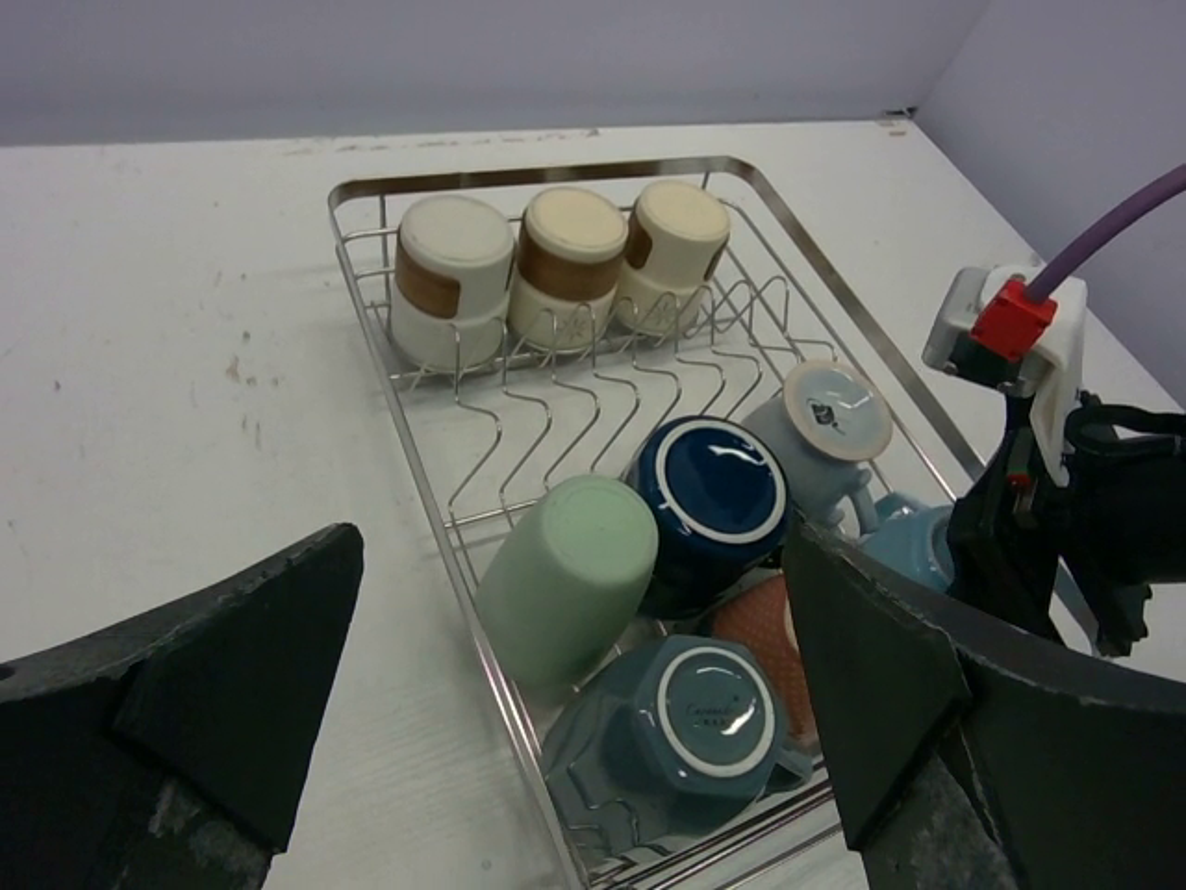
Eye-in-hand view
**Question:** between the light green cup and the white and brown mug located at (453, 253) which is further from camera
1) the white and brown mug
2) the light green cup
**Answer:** 1

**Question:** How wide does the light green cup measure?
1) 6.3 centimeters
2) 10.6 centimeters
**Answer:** 1

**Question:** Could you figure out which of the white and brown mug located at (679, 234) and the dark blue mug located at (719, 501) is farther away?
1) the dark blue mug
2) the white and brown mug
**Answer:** 2

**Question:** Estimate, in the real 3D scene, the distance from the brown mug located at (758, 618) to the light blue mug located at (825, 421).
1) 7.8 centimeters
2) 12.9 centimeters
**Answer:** 2

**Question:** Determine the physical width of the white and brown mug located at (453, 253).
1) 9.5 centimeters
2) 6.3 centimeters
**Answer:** 2

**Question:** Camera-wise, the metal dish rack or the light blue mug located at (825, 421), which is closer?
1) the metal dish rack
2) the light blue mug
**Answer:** 2

